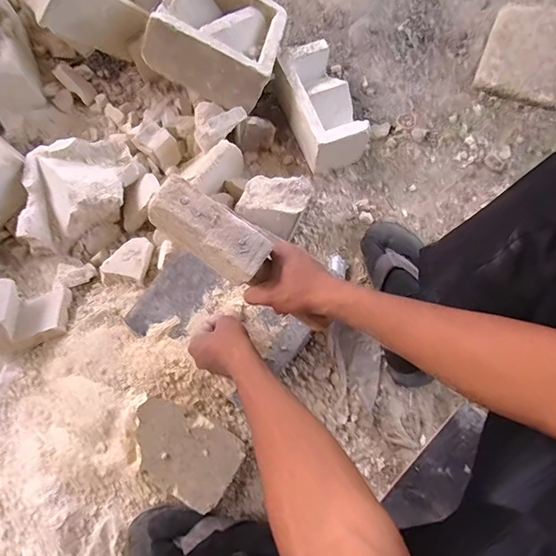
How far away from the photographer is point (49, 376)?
0.611 m

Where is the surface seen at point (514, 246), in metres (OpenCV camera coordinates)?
(0.234, -0.031, 0.406)

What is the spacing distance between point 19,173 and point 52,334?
0.277 m

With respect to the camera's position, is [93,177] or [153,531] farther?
[93,177]

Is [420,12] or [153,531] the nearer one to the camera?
[153,531]

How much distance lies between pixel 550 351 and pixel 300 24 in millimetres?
816

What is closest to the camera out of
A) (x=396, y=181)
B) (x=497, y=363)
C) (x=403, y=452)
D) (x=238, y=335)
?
(x=497, y=363)

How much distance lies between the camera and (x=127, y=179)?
0.698 m

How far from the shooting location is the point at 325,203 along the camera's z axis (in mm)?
757

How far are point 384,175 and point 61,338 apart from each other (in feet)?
2.021

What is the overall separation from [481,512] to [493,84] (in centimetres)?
72.6

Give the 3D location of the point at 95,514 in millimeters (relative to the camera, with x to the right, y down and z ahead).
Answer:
(-238, 307, 536)

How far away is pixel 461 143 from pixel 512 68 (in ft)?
0.541

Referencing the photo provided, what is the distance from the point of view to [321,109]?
2.350 feet

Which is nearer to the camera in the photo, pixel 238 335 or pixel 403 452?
pixel 238 335

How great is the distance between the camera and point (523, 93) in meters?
0.754

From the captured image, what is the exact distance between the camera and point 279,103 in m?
0.808

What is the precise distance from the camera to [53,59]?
33.35 inches

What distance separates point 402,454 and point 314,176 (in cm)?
49.4

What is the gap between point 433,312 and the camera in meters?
0.388

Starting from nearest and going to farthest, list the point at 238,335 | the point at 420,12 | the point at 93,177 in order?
the point at 238,335 → the point at 93,177 → the point at 420,12

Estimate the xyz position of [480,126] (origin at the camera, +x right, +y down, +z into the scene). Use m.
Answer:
(0.379, -0.283, 0.771)

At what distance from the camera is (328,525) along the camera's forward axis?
0.279 meters
